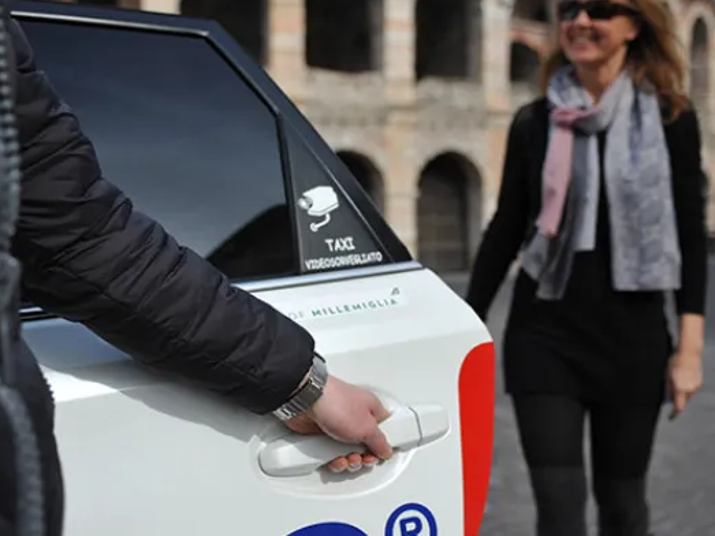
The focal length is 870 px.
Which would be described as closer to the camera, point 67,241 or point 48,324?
point 67,241

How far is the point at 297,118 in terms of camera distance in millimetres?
1711

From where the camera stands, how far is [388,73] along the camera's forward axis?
56.4ft

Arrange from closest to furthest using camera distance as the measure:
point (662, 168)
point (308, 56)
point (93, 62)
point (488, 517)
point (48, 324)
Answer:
point (48, 324) → point (93, 62) → point (662, 168) → point (488, 517) → point (308, 56)

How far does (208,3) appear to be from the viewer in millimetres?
18545

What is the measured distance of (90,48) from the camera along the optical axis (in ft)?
5.27

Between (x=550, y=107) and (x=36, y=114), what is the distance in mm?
1865

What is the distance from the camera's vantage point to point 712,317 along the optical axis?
10643 millimetres

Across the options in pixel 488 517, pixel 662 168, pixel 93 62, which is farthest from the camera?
pixel 488 517

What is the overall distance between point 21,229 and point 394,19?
17.0 metres

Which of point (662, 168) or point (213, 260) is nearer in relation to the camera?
point (213, 260)

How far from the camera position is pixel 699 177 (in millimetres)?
2557

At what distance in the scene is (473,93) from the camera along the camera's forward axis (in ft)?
60.8

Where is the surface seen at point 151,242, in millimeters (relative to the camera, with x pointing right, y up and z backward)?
(-276, 34, -1162)

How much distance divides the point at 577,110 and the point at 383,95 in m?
14.9

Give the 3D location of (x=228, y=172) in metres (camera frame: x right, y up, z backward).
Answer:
(-0.24, 0.18, -1.65)

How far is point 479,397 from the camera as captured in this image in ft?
5.30

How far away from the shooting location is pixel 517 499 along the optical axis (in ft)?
13.8

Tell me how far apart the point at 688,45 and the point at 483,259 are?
26.4m

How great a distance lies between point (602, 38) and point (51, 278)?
1.88 meters

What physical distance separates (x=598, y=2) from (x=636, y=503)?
1439 mm

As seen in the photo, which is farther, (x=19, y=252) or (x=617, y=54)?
(x=617, y=54)

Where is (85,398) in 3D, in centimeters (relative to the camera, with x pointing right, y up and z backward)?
(-39, -19, -123)
